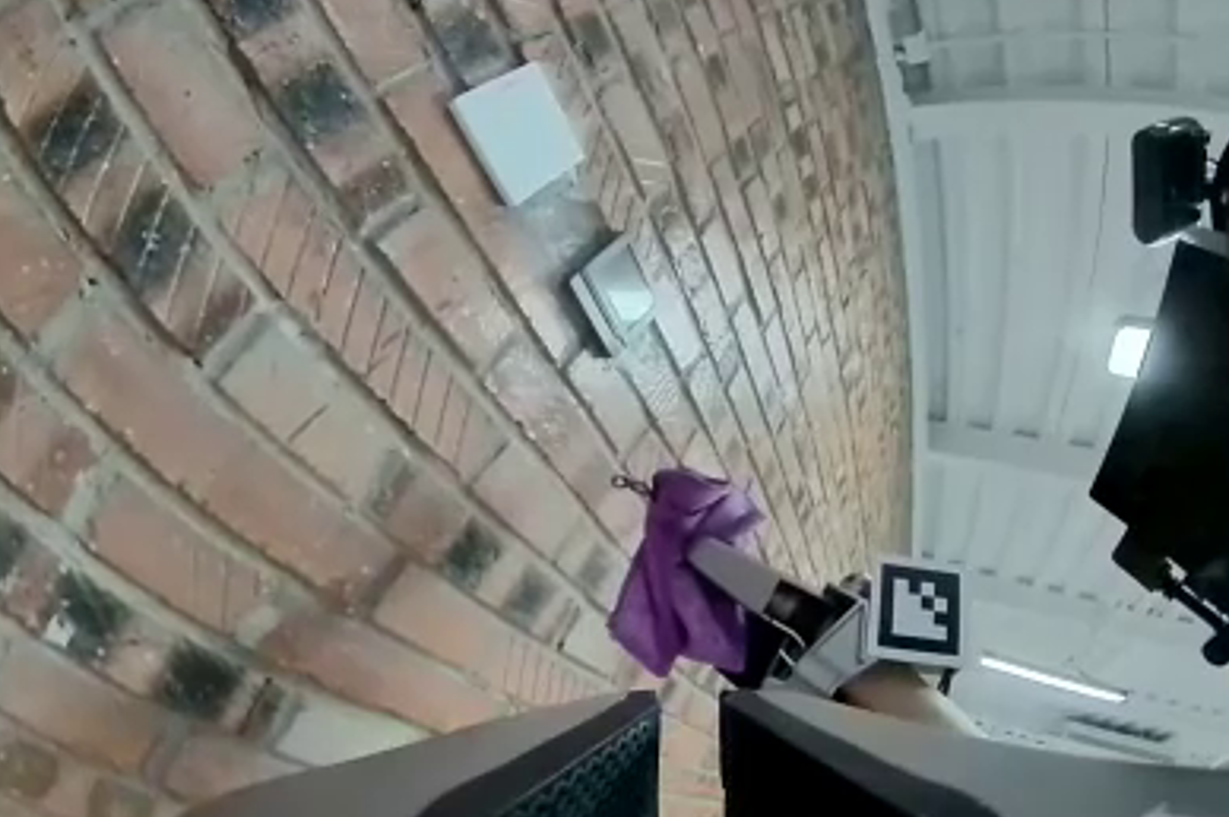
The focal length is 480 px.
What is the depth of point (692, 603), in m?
0.324
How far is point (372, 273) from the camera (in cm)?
26.9
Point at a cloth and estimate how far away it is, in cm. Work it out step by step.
Location: (673, 615)
Opposite edges: (675, 659), (696, 473)
Apparent size = √((696 − 675)² + (659 − 473)²) = 187 px
Actual size ≈ 13.4 cm
Distance = focal length × actual size ÷ apparent size = 480 × 13.4 ÷ 187 = 34.4 cm
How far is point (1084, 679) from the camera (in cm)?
264.0
